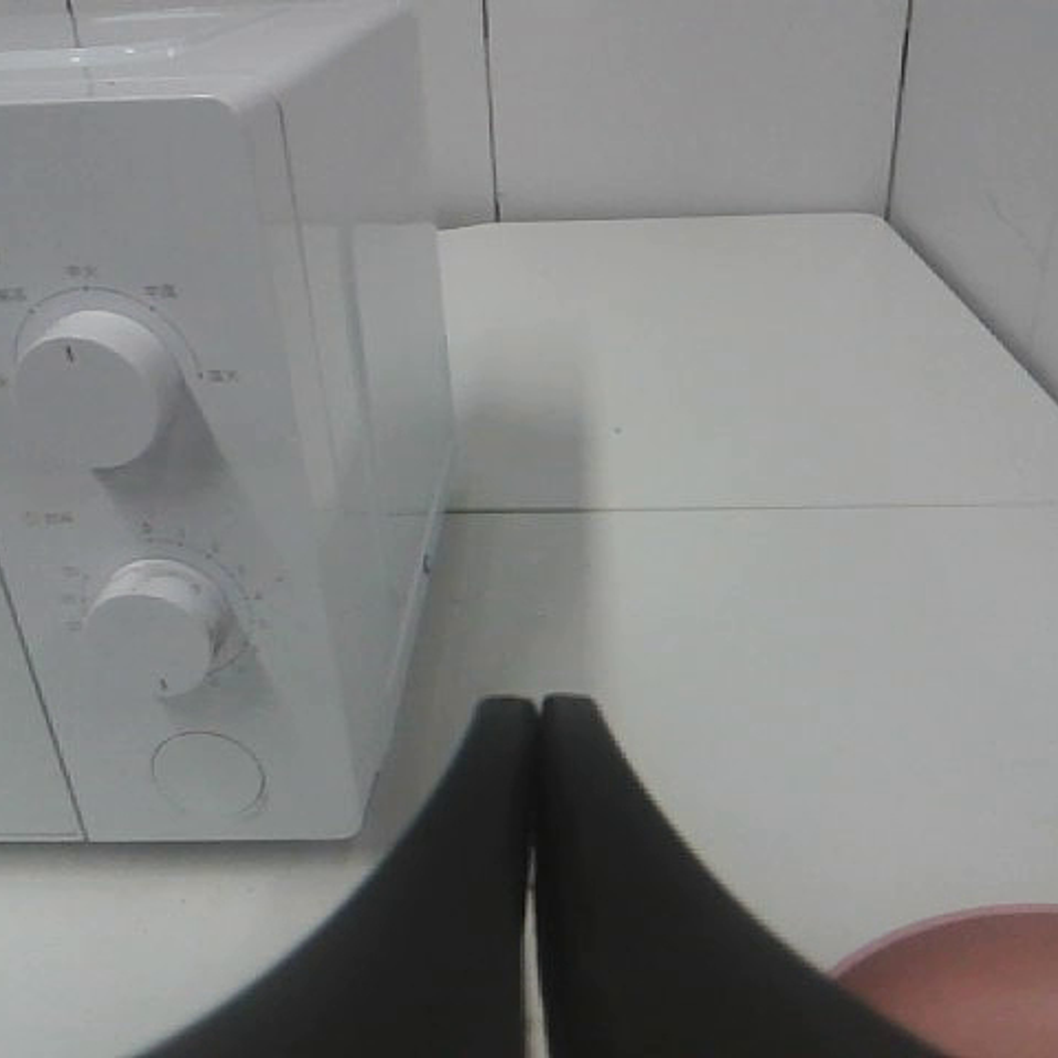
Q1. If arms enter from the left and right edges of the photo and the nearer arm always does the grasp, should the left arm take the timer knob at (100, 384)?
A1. Yes.

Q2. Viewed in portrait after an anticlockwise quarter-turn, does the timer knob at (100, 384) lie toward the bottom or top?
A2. Bottom.

